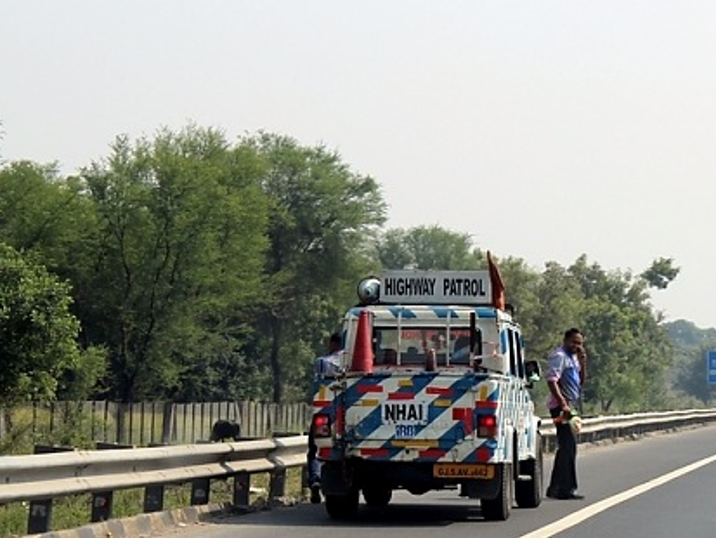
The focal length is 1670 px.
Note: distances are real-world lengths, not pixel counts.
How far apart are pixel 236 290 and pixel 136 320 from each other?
4.66 meters

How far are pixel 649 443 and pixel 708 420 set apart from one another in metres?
32.0

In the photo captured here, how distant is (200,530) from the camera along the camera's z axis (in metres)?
15.4

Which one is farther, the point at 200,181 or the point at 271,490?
the point at 200,181

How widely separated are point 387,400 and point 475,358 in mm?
1259

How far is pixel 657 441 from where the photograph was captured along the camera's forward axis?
153ft

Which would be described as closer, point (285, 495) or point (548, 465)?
point (285, 495)

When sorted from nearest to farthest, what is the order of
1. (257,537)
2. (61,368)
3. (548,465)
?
(257,537)
(548,465)
(61,368)

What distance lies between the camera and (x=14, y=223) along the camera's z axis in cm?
6819

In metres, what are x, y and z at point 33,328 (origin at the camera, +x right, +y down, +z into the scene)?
(-9.86, 1.83, 51.59)

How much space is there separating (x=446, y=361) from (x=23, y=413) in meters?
38.6

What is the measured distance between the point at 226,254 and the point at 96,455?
58.4 metres

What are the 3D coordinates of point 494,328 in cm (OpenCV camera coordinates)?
(140, 61, 1709)

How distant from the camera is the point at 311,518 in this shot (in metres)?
17.0

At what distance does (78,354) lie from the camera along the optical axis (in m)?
54.5

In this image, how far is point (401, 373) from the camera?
1619 cm

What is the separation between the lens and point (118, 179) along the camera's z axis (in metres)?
71.1

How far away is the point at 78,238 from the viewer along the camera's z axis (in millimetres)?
68967

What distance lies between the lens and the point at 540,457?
767 inches

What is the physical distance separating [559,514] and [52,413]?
39.0 m

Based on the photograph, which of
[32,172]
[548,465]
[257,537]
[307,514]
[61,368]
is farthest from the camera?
[32,172]

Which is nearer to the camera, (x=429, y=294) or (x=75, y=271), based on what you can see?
(x=429, y=294)

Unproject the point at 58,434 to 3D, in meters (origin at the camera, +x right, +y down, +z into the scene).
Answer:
(-7.14, 3.95, 40.27)
